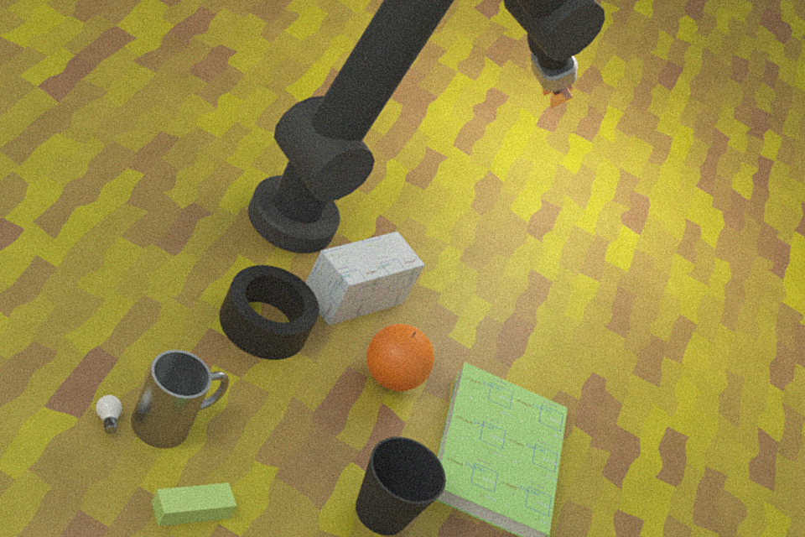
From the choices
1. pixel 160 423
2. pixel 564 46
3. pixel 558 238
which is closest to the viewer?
pixel 160 423

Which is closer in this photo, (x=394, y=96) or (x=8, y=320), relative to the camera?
(x=8, y=320)

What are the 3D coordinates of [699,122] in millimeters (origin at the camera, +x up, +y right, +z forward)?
(269, 547, 2471)

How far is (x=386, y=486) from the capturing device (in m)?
1.556

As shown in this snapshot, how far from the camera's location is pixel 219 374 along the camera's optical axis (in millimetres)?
1485

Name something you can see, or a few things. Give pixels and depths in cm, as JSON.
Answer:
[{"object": "box", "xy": [364, 277], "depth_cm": 169.5}, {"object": "block", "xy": [193, 503], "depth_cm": 142.0}]

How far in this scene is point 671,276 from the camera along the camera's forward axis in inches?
82.34

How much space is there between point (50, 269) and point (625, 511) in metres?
0.770

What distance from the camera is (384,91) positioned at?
1660mm

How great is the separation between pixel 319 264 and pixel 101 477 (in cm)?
42.0

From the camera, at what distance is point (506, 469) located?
1632 mm

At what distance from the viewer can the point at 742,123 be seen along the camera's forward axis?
253.0 centimetres

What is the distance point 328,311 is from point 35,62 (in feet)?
1.827

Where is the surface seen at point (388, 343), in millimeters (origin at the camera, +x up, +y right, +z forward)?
(-92, -17, 1640)

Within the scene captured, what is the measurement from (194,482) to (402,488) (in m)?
0.242

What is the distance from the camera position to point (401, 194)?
1.973m

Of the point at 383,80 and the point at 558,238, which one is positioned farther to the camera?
the point at 558,238

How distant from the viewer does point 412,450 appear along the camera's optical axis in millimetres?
1527
